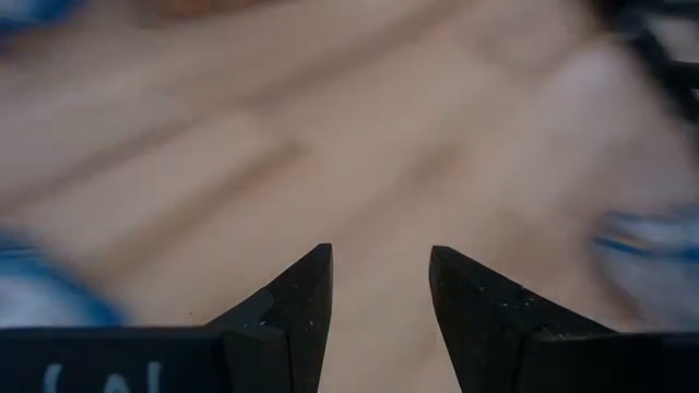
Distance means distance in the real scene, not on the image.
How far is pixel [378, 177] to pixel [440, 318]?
Approx. 0.246m
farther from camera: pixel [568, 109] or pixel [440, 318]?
Pixel [568, 109]
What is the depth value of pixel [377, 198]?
Approx. 0.329m
